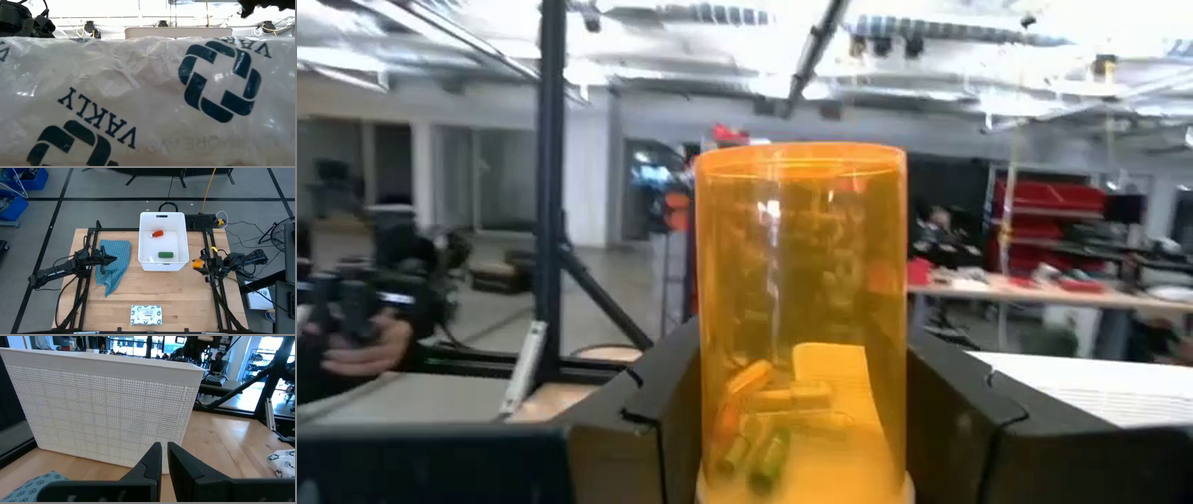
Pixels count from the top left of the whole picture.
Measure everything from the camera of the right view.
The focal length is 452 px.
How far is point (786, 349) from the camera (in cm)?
7.6
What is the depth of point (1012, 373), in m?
0.392
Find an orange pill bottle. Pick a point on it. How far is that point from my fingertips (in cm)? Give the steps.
Where the fingertips would meet: at (790, 331), depth ≈ 10.9 cm
Orange pill bottle: at (801, 308), depth ≈ 7.6 cm
Forward = object depth − fingertip depth = 7.6 − 10.9 = -3.3 cm
Right of the fingertips ≈ -0.1 cm
Down from the fingertips ≈ -0.9 cm
Distance = √(forward² + right² + down²) = √((-3.3)² + (-0.1)² + (-0.9)²) = 3.4 cm
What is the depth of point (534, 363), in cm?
73.5
